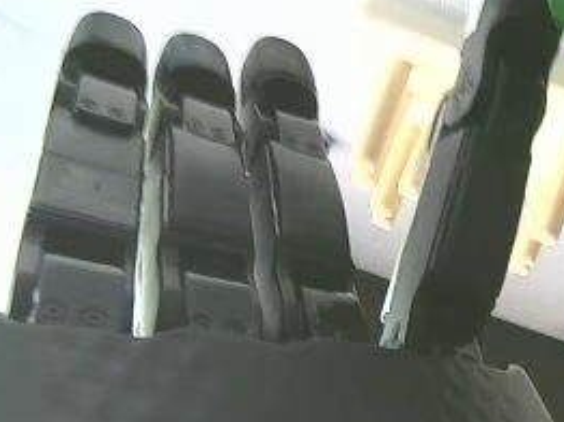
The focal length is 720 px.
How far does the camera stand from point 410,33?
0.759 feet

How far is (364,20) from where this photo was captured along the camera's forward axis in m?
0.237

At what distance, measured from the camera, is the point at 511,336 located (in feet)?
2.658

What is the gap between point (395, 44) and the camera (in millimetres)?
241

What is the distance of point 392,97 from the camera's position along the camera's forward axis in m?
0.253
